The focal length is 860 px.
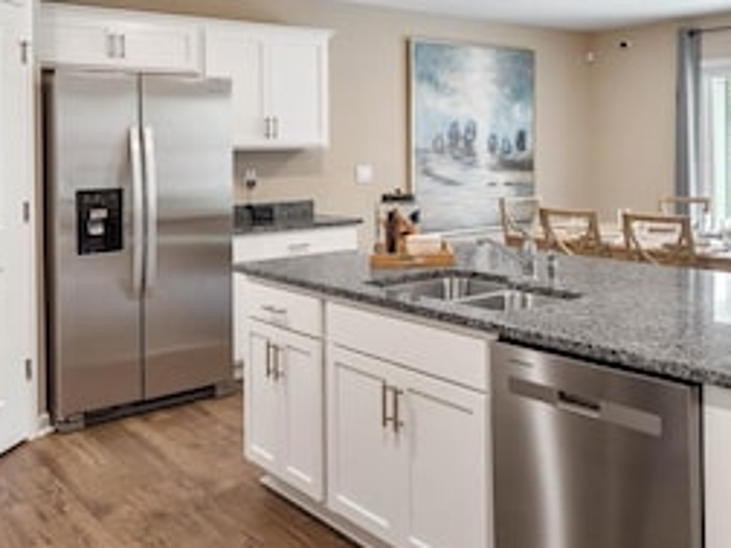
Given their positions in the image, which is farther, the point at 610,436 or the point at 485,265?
the point at 485,265

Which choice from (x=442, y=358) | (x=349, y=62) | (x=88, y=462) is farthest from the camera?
(x=349, y=62)

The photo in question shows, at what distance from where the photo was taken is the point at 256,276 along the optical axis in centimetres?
337

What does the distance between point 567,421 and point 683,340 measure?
0.33 meters

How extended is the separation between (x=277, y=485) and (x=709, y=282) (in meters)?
1.84

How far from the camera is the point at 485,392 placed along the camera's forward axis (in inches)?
89.3

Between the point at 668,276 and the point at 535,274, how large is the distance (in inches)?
18.4

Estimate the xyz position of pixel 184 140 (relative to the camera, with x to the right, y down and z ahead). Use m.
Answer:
(-0.93, -0.71, 4.67)

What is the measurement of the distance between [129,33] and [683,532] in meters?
4.11

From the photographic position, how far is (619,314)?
7.32 feet

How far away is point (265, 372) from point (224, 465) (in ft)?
2.11

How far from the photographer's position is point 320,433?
3.08 m

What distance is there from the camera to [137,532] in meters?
3.25

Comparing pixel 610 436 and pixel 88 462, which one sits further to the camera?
pixel 88 462

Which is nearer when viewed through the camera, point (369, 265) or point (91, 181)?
point (369, 265)

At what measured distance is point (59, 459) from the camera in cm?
406

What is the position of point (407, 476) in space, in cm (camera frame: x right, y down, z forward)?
(14, 61, 264)

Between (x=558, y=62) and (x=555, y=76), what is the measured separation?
141 mm

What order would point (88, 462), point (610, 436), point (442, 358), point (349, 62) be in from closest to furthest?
point (610, 436), point (442, 358), point (88, 462), point (349, 62)

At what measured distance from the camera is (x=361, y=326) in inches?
110

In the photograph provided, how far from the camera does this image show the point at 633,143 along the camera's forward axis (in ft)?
24.2

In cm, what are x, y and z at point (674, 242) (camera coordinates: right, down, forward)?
(179, -18, 479)

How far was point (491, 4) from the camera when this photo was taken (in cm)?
612
